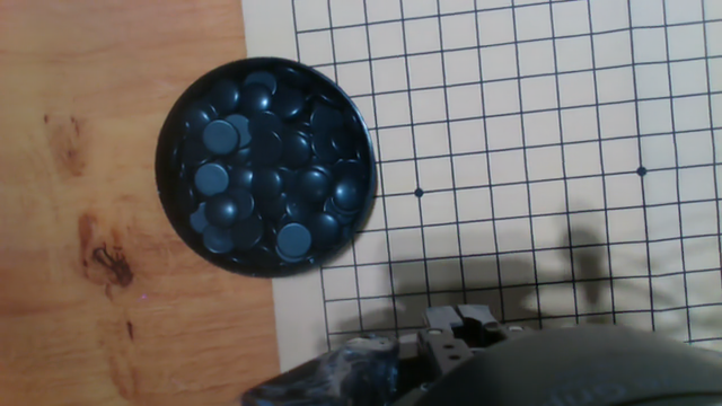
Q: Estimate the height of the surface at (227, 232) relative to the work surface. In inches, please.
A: 1.5 in.
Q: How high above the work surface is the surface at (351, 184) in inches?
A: 1.5 in.
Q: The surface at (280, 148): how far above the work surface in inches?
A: 1.5 in.
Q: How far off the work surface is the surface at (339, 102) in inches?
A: 1.6 in.
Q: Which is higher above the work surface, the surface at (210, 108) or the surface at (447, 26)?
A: The surface at (210, 108).
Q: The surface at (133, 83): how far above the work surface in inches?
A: 0.0 in.
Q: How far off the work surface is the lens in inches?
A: 13.5 in.
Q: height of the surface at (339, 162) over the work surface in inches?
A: 1.5 in.
